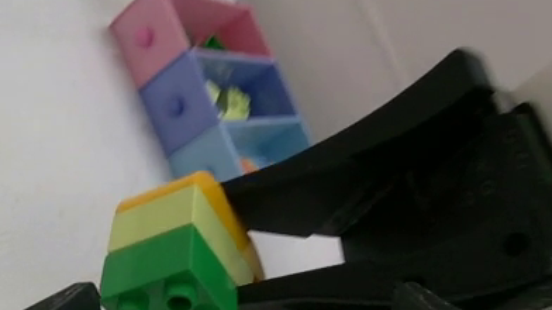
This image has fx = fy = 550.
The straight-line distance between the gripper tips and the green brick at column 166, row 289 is 2.2 centimetres.
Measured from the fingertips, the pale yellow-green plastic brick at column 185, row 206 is 3.9 centimetres away.
